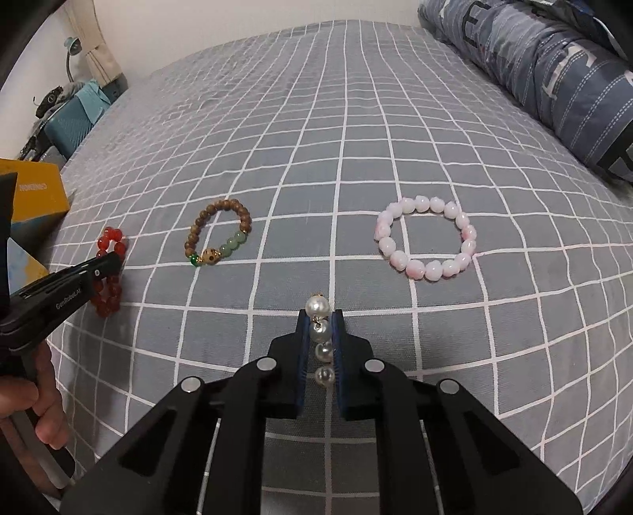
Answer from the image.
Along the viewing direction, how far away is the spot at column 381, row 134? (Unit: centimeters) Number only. 23.9
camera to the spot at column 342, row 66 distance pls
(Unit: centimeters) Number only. 42.2
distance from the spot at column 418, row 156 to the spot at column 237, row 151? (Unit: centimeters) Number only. 19.8
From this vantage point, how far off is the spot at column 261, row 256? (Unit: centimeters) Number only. 16.3
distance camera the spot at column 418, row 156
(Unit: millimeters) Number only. 210
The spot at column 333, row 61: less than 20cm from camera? no
